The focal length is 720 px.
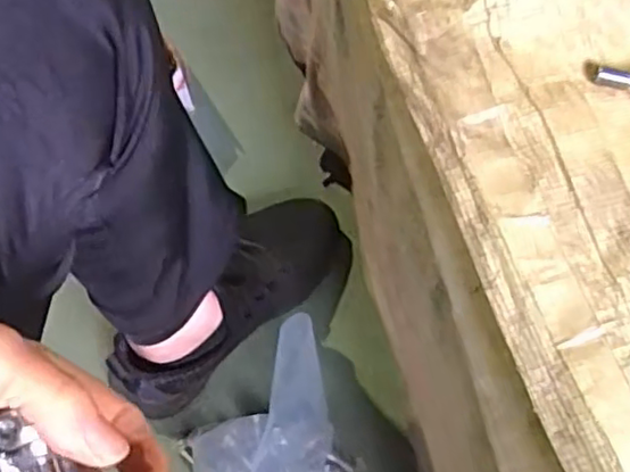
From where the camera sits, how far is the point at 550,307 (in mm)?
356

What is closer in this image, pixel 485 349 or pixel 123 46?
pixel 123 46

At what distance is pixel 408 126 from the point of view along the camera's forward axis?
41.2cm

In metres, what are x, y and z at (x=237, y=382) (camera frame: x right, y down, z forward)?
(-0.070, 0.132, 0.651)

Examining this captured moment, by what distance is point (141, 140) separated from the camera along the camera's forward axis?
1.219ft

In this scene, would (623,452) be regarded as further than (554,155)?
No

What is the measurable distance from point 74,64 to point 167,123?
75 millimetres

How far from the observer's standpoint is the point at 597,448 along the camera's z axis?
0.329 metres

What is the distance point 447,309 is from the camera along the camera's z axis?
1.337 feet

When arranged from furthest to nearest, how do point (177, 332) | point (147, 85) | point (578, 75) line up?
point (177, 332), point (578, 75), point (147, 85)

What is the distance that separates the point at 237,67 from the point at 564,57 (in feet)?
1.596

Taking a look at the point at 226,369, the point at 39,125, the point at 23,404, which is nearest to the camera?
the point at 23,404

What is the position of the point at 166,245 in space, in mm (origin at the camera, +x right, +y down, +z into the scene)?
(-93, 6, 453)

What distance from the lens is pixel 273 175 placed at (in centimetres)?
77.6

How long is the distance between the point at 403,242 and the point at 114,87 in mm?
218

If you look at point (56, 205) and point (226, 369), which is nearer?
point (56, 205)

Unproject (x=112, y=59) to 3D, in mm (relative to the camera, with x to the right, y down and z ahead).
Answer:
(-91, -79, 324)

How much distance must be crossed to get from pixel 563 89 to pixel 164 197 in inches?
9.26

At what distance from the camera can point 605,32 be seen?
0.422 metres

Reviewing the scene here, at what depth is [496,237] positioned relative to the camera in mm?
367

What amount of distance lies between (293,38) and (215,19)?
0.532 feet

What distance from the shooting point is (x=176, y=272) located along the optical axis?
48.7 cm

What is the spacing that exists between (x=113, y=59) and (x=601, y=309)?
0.261 m
